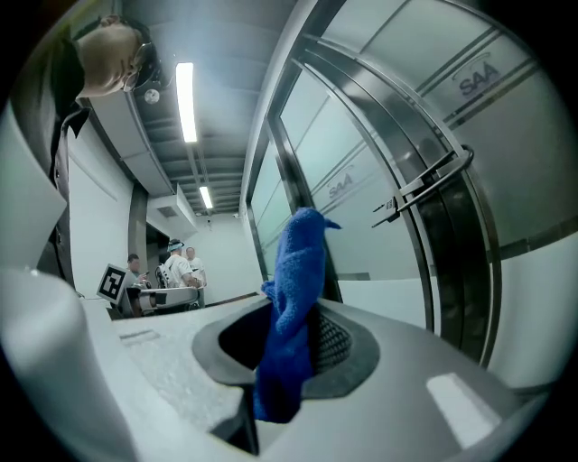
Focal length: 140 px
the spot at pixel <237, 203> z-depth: 4.6 meters
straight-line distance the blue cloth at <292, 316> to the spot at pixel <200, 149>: 3.1 meters
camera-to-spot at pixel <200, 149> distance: 2.1 meters
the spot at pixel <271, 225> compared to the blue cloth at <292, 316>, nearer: the blue cloth at <292, 316>
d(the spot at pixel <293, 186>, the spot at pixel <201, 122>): 2.1 meters
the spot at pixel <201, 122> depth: 1.6 meters
